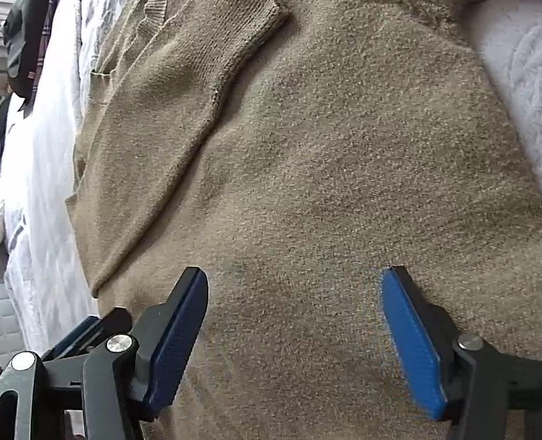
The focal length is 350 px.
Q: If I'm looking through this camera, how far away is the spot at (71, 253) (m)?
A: 0.480 m
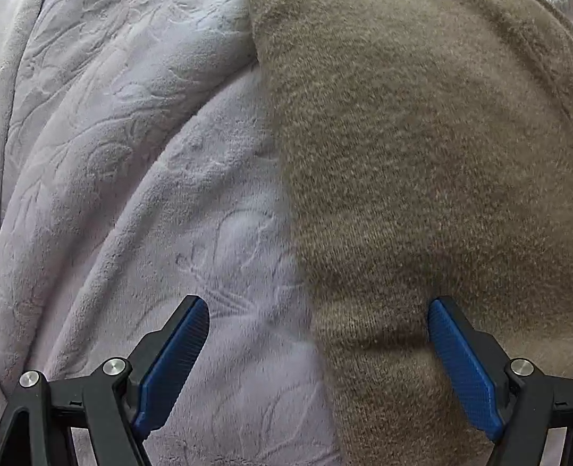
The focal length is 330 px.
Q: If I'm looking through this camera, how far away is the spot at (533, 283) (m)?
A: 0.104 m
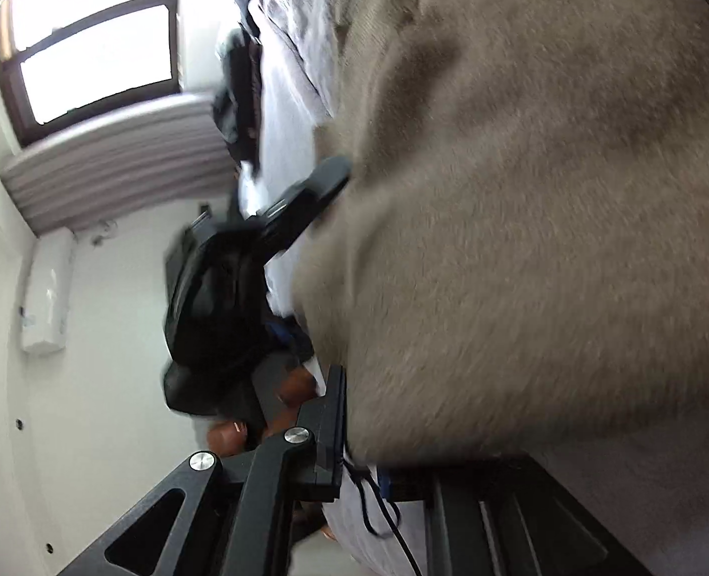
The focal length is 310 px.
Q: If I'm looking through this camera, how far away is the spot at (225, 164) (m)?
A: 1.868 m
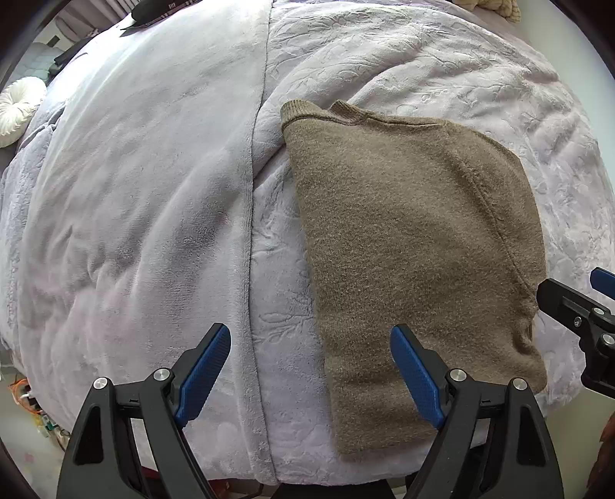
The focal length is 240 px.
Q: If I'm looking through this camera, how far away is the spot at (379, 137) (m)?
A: 0.177 m
